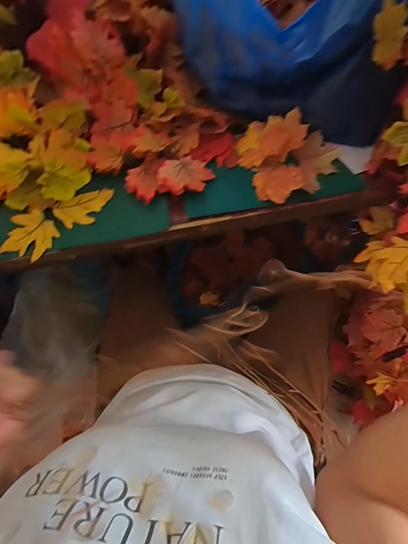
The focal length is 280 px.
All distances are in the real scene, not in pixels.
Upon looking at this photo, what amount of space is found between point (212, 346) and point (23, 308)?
0.484 m

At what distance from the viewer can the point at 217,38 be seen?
0.462 m

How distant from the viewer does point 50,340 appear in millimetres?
796

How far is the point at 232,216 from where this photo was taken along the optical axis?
48.9 cm

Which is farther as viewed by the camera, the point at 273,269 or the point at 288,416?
the point at 288,416

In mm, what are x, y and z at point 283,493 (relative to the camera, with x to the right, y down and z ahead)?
(63, 177, 222)

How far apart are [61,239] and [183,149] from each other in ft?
0.900

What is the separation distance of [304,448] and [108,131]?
65.9cm

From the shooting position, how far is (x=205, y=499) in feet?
0.715

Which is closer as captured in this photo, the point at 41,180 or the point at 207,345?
the point at 41,180

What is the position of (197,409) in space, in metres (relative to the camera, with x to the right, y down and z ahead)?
(-0.008, 0.177, 0.358)

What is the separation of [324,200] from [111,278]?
2.216 ft

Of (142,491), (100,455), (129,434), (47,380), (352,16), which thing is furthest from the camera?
(47,380)

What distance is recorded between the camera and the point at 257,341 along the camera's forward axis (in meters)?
0.636

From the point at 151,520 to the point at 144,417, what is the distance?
0.398 ft

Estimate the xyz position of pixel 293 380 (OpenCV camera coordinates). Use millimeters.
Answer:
(175, 213, 544)

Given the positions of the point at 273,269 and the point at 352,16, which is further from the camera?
the point at 352,16

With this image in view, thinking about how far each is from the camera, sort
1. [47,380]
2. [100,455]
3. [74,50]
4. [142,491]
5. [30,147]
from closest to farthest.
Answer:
[142,491] < [100,455] < [74,50] < [30,147] < [47,380]

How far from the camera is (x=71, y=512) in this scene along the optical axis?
21.0cm

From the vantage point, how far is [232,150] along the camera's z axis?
54.0cm

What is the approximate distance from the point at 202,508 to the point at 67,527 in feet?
0.321

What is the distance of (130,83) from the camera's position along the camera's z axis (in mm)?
512

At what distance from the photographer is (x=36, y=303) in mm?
718
